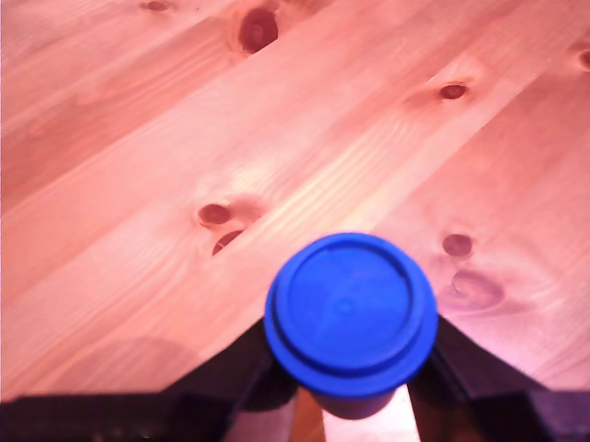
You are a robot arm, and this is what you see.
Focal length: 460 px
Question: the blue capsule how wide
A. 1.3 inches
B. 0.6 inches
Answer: A

